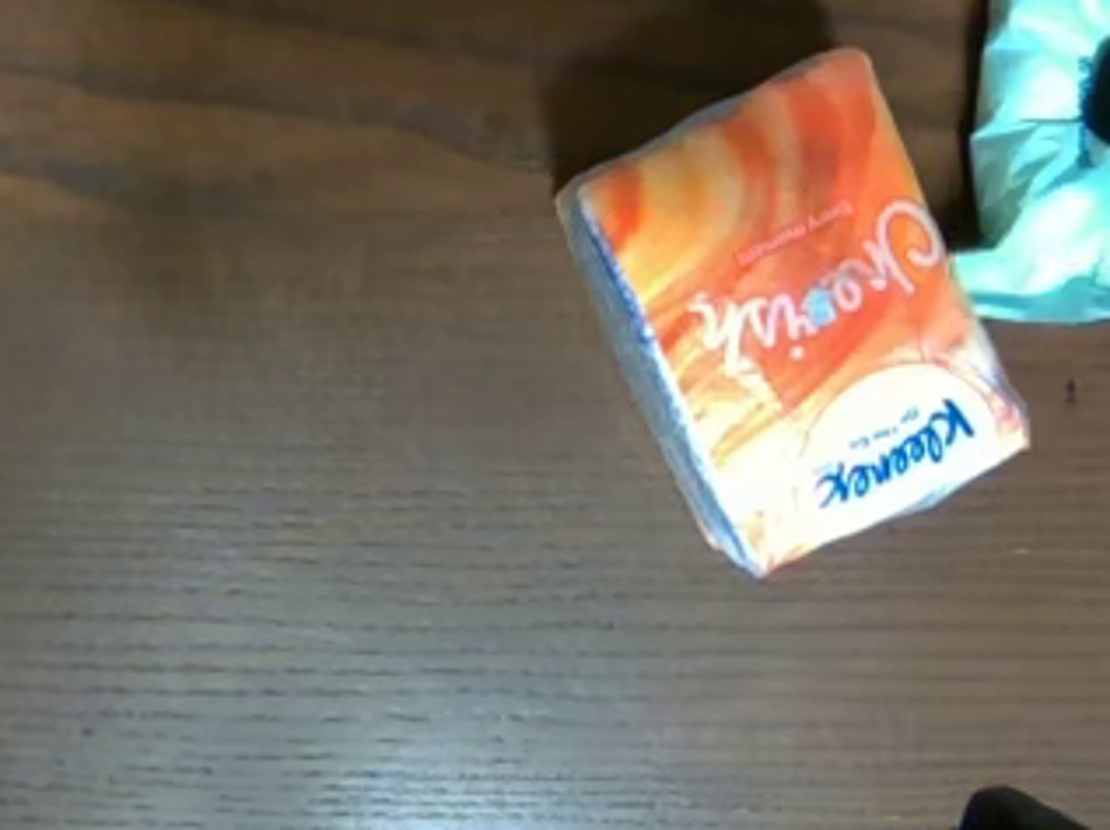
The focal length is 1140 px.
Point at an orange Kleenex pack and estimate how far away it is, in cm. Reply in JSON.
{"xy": [793, 306], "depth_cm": 18.0}
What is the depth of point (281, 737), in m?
0.221
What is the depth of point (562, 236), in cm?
20.9
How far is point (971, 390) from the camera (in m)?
0.184
